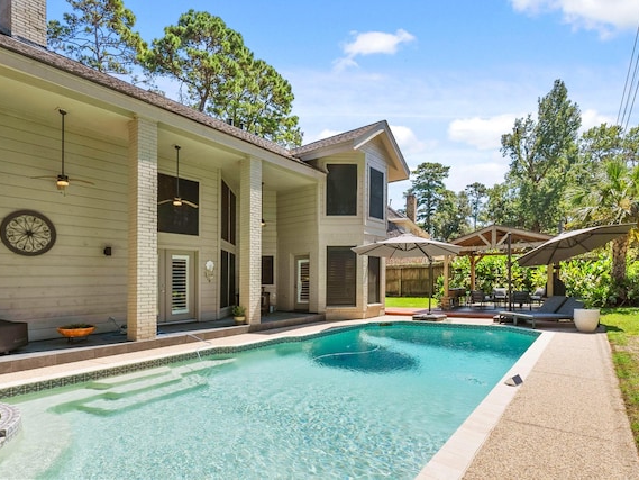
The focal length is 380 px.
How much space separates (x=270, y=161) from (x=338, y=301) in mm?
5177

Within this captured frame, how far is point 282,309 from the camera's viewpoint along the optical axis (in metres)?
14.0

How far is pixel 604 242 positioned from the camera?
35.7ft

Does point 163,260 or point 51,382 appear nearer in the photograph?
point 51,382

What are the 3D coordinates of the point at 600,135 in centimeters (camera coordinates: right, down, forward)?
(2329, -867, 3230)

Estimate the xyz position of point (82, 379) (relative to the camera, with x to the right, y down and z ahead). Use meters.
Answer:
(-3.58, 2.10, 5.75)

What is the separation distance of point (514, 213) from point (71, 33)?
32202 millimetres

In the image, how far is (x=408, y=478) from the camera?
11.0 feet

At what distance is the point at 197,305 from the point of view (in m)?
10.6

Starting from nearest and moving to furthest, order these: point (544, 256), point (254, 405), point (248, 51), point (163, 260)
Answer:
point (254, 405), point (163, 260), point (544, 256), point (248, 51)

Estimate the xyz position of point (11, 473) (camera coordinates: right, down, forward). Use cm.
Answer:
(-266, 202, 328)

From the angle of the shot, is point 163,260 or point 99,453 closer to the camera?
point 99,453

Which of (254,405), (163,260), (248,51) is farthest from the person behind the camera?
(248,51)

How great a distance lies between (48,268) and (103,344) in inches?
81.9

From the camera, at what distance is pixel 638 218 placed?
12.2m

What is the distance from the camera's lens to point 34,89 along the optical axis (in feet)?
21.1

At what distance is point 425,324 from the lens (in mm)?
12017

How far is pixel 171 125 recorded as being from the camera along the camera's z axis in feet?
26.7

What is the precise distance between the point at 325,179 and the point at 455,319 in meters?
6.32

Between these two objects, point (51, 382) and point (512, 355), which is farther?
point (512, 355)

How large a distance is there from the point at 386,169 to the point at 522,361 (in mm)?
9219

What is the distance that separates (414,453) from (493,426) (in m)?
0.80

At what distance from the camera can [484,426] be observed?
143 inches
